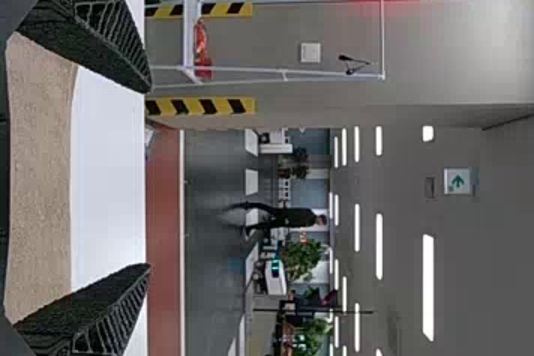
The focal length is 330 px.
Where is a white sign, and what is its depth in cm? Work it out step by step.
Position in the image: (458, 176)
Opposite edges: (444, 181), (473, 181)
Apparent size = 473 - 444 = 29 px
Real size ≈ 25.4 cm
Distance from the camera = focal length * real size / apparent size = 330 * 25.4 / 29 = 289.0 cm
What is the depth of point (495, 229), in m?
2.630
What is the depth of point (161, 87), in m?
2.082
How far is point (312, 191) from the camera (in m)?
9.919
